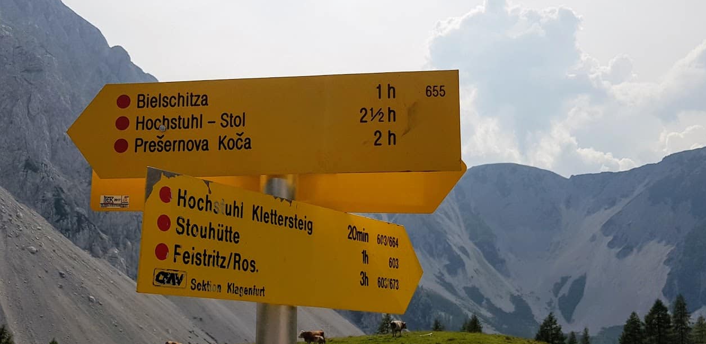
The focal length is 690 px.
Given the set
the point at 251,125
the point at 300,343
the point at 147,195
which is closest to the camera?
the point at 147,195

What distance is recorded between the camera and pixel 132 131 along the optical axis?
5490mm

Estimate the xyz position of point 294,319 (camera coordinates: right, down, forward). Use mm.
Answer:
(-437, 1091, 5097)

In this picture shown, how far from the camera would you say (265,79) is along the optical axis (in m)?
5.38

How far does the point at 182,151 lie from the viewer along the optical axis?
5399 mm

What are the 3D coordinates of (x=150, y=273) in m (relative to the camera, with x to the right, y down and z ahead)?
(-1.21, 0.60, 4.06)

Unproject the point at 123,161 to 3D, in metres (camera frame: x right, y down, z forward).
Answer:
(-1.83, -0.09, 5.45)

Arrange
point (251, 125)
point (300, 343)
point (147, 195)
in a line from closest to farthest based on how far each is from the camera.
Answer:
point (147, 195) → point (251, 125) → point (300, 343)

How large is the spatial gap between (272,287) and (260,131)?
1229 millimetres

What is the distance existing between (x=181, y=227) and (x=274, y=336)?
1.17m

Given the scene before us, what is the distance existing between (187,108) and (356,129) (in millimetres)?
1361

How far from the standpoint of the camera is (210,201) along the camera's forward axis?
4568 millimetres

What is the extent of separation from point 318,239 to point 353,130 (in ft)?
2.83

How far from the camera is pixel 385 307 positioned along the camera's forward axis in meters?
5.74

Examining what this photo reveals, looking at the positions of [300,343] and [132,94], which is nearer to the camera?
[132,94]

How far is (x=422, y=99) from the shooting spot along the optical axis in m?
5.36

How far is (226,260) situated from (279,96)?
1.44 meters

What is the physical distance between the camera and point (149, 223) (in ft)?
13.7

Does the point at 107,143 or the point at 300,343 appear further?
the point at 300,343

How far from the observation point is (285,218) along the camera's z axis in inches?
198

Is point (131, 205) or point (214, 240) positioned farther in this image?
point (131, 205)

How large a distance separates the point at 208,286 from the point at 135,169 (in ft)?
4.80

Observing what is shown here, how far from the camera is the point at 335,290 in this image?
208 inches
